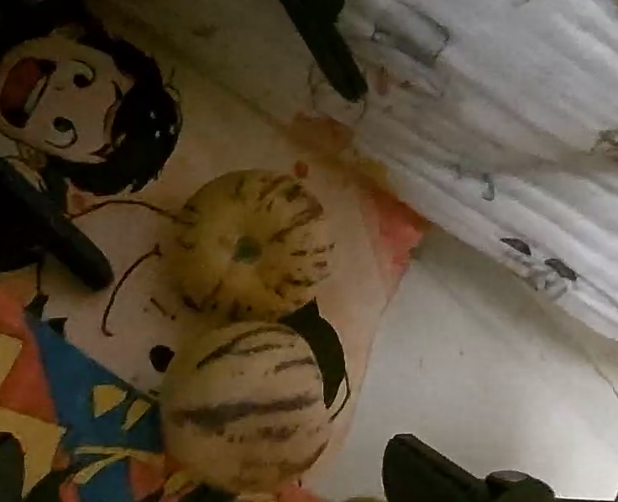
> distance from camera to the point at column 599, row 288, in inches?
~9.2 in
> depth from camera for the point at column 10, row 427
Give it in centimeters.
~16.1 cm
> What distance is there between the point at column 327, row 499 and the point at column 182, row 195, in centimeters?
~12.4 cm
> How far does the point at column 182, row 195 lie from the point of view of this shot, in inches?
~9.2 in
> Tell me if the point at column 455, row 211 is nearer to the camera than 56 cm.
yes
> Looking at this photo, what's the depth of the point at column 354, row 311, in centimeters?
~25.6 cm
